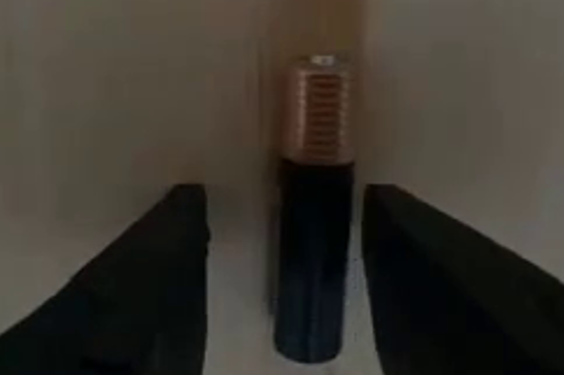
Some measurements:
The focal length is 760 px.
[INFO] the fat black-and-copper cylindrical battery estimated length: 4.5 cm
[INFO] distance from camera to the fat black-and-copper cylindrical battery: 10.4 cm
